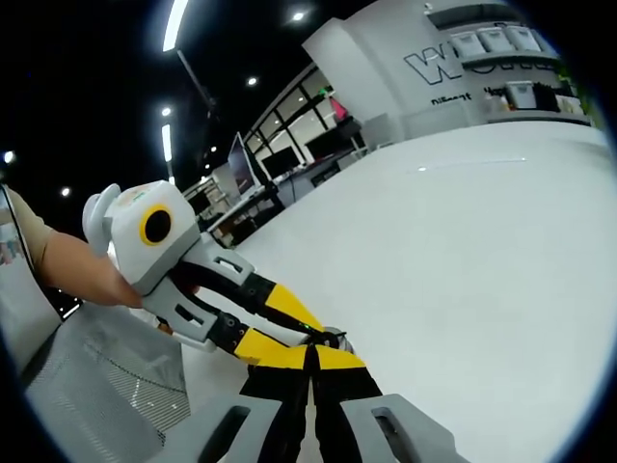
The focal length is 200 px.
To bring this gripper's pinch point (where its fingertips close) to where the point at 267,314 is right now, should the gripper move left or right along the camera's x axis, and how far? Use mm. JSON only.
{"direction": "left", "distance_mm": 37}

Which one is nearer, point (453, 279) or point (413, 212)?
point (453, 279)

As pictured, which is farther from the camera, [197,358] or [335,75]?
[335,75]

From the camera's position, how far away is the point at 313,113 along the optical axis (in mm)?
2851

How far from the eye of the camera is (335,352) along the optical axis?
0.306ft

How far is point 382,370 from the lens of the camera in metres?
0.108

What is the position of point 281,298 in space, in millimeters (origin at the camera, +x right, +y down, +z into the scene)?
(-21, 40, 142)

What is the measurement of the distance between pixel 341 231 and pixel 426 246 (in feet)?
0.519

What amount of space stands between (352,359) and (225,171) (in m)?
4.747

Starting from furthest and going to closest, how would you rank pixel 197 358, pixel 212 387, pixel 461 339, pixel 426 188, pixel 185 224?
pixel 426 188 > pixel 197 358 > pixel 212 387 > pixel 185 224 > pixel 461 339

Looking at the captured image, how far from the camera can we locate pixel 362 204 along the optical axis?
39.0 cm

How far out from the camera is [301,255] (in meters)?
0.326

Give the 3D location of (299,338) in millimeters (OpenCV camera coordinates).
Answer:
(-11, 86, 172)

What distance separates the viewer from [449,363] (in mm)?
86

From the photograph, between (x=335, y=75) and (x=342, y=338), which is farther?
(x=335, y=75)

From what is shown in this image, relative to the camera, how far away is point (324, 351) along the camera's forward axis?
9.5 centimetres

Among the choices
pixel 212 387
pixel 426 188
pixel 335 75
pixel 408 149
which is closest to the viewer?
pixel 212 387

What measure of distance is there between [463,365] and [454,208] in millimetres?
203

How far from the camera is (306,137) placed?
3.250 m

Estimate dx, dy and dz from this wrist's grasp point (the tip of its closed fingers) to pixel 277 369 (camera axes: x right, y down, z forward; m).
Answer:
(-0.018, -0.009, -0.053)

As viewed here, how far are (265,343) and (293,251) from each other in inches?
9.72

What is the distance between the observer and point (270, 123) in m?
3.481

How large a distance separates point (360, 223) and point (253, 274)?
21.5 cm

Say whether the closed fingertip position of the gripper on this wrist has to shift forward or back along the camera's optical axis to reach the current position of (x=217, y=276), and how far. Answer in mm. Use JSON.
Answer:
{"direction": "forward", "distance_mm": 22}

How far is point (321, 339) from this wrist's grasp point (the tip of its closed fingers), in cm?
1.3

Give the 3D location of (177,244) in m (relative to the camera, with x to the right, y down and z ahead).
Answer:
(-0.099, 0.001, 0.128)

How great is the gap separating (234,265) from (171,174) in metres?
4.197
